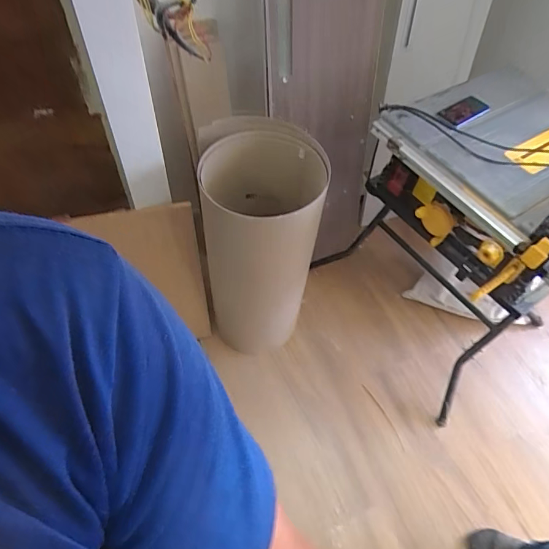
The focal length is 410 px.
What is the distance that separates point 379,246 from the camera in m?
1.769

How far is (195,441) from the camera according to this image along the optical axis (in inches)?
8.11

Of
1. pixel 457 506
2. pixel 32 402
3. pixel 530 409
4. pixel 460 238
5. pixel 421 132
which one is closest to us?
pixel 32 402

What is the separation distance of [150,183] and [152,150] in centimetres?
15.8

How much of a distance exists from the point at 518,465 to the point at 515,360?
1.249 feet

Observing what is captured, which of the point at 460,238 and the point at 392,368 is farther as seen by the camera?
the point at 392,368

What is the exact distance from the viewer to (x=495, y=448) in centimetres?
150.9

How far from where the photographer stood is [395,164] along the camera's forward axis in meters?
1.273

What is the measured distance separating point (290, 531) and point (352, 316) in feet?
4.784

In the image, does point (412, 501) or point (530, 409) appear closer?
point (412, 501)

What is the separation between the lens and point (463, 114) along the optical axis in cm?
109.0

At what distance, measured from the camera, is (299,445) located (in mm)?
1507

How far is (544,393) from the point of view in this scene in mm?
1560

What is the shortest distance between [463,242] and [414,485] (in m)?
0.848

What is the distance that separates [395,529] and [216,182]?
4.171 feet

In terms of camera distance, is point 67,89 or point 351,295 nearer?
point 67,89

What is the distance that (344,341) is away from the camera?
1.677 metres

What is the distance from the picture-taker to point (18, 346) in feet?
0.487

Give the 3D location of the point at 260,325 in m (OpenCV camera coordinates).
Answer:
(-0.057, 0.201, 1.604)

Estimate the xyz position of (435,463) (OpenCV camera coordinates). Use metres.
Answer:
(0.562, 0.661, 1.424)

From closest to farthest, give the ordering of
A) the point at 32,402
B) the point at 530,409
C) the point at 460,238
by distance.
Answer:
the point at 32,402
the point at 460,238
the point at 530,409

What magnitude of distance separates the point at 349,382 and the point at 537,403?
706 millimetres

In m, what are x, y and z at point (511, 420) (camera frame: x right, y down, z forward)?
(0.886, 0.547, 1.525)
